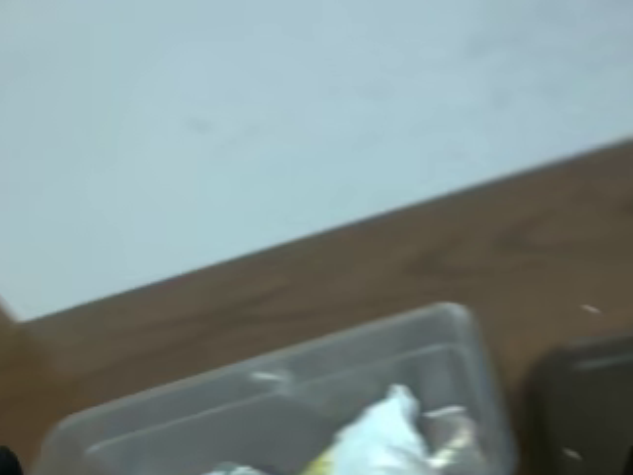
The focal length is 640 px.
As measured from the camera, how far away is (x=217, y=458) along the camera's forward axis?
1.625ft

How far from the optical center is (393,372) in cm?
44.0

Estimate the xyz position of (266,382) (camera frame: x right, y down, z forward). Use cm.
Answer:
(-3.6, 10.3, 45.1)

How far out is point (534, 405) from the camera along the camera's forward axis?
17.12 inches

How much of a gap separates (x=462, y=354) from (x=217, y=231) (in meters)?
0.376

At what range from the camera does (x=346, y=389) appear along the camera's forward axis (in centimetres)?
45.2

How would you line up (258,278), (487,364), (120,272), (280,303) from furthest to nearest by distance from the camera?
1. (120,272)
2. (258,278)
3. (280,303)
4. (487,364)

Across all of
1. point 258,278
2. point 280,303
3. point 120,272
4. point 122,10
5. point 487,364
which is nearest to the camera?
point 487,364

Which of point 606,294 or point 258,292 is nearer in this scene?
point 606,294

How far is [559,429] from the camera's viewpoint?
0.420m

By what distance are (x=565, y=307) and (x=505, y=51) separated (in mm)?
242

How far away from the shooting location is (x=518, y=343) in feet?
1.601

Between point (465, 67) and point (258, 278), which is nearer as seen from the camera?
point (465, 67)

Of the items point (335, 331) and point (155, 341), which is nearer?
point (335, 331)

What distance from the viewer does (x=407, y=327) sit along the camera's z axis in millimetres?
417

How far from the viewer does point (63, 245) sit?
73.7 centimetres

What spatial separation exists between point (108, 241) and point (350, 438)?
16.39 inches

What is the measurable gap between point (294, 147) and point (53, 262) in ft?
1.084

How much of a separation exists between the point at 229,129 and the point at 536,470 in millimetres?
419

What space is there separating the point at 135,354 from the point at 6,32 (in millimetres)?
337

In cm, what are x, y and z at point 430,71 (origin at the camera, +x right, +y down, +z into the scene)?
(10.7, -15.5, 59.5)

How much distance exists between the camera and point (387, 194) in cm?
67.6

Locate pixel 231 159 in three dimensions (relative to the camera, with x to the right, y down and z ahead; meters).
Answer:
(-0.088, -0.080, 0.660)
